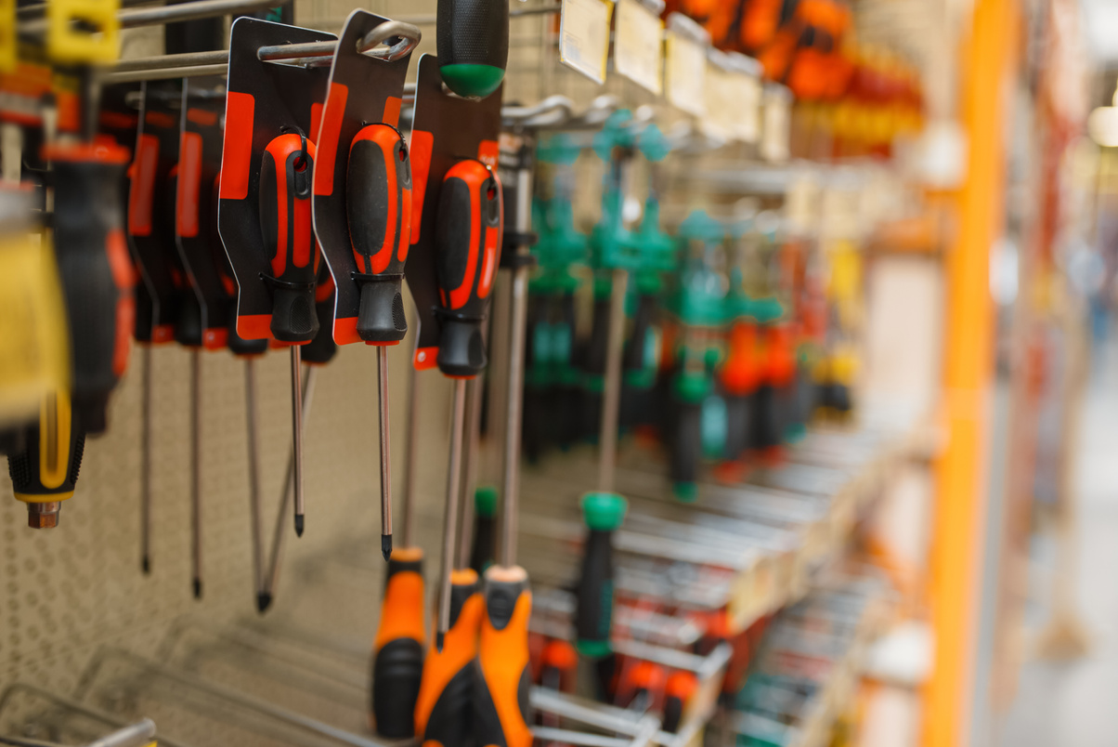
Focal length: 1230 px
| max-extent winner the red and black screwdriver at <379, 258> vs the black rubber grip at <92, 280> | red and black screwdriver |
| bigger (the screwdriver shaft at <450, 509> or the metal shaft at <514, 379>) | metal shaft |
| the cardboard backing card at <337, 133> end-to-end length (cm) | 14 |
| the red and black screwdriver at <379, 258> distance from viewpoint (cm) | 53 |
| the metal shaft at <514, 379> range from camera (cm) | 70 |
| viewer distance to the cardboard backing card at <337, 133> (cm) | 53 |
